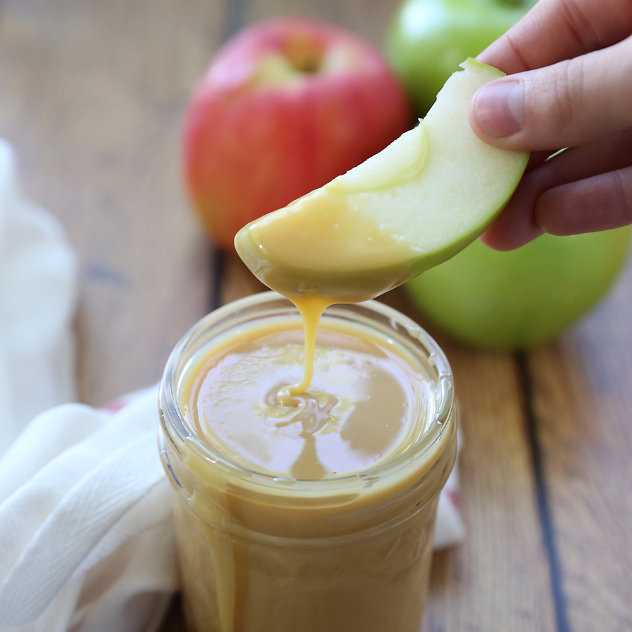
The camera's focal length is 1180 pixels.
**Question:** To pick up the apple slice @ (x=389, y=208), how wide is it across in cm? Number only.
**Answer:** 2.7

**Question:** To pick up the red apple @ (x=284, y=119), how wide is it across in cm? Number only.
**Answer:** 8.4

**Question:** How long is the jar rim, measured along its longest visible side in cm? Number only.
**Answer:** 6.9

